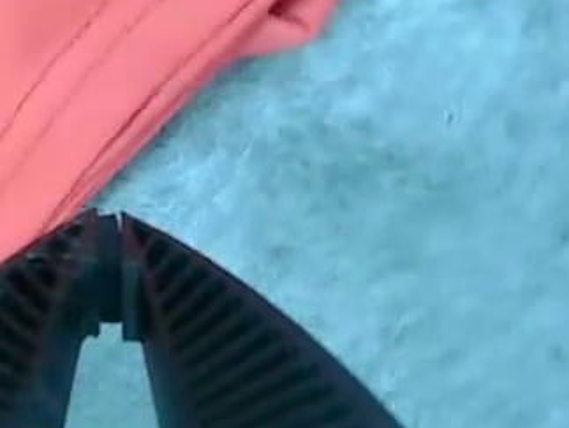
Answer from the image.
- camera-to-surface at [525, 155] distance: 19.9 cm
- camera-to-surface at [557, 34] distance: 18.6 cm
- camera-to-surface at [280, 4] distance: 15.7 cm
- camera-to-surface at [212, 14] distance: 15.1 cm
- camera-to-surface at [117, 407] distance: 20.5 cm
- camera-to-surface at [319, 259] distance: 19.9 cm
